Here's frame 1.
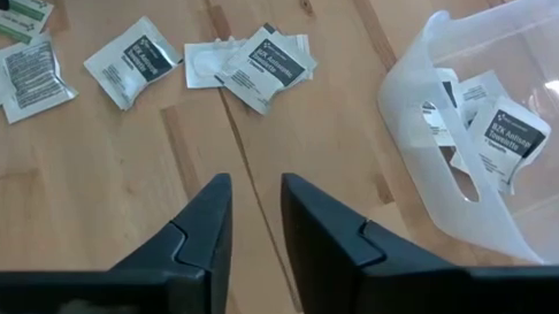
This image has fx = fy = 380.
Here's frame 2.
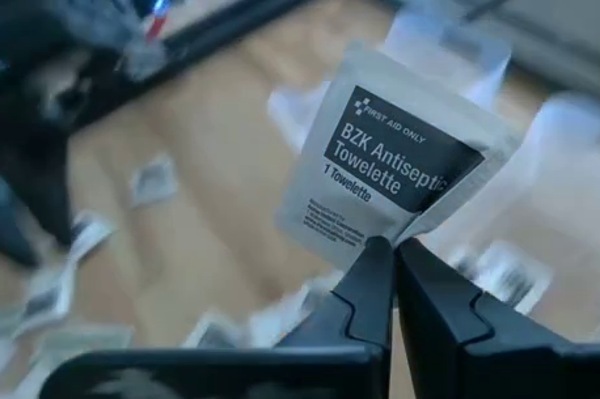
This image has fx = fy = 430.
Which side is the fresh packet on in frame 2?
right
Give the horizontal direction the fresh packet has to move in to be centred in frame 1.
right
